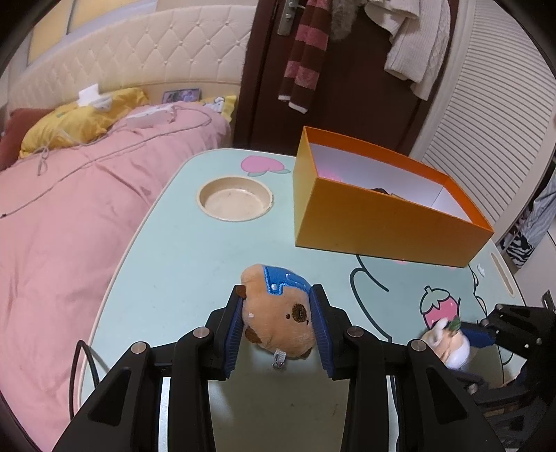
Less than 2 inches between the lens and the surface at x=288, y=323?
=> no
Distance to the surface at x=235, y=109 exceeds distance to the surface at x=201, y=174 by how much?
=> 17.9 inches
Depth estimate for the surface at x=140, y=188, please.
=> 11.7 inches
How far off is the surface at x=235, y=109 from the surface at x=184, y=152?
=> 16.1 inches
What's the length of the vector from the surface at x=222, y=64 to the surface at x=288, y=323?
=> 32.9 inches
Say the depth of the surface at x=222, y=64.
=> 22.3 inches
